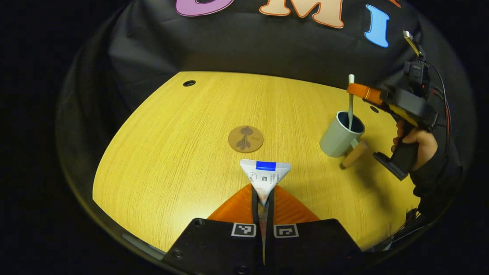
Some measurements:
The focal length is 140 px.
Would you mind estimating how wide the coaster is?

0.085 metres

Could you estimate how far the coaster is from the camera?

0.345 metres

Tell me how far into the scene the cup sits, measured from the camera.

0.281 metres

